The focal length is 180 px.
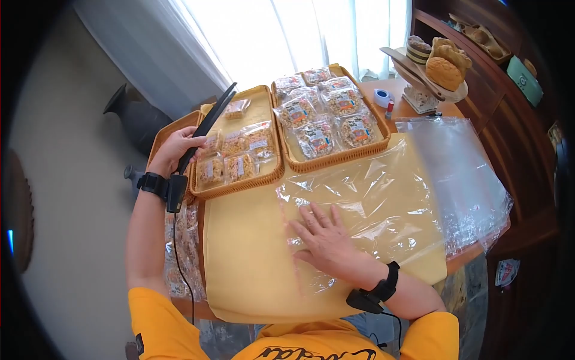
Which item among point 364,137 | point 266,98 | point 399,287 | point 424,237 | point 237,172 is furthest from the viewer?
point 266,98

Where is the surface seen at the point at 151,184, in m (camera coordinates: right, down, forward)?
(-0.233, 0.001, 0.252)

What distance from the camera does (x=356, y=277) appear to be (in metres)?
0.248

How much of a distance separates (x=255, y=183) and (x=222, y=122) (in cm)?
27.2

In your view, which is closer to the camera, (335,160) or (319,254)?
(319,254)

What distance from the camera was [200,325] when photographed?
0.883 meters

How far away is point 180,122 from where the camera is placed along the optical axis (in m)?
0.578

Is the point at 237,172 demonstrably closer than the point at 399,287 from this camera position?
No

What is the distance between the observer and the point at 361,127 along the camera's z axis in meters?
0.375

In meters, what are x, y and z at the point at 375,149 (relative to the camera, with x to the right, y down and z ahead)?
(0.192, -0.076, 0.364)

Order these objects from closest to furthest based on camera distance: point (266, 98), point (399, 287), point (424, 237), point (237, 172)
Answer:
point (399, 287) → point (424, 237) → point (237, 172) → point (266, 98)

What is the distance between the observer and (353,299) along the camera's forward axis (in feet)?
0.839

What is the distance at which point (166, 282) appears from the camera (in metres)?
0.318

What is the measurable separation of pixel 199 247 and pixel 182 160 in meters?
0.204

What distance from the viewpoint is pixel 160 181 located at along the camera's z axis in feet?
0.875

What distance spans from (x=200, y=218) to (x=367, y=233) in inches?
15.24

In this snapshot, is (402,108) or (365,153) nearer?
(365,153)

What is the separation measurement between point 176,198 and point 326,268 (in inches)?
11.21

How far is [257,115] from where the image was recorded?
0.515m

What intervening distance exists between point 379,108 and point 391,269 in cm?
41.3

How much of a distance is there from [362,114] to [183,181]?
1.328 ft

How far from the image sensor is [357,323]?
0.351 m

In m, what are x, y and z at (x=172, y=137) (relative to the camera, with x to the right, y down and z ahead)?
(-0.229, -0.092, 0.307)
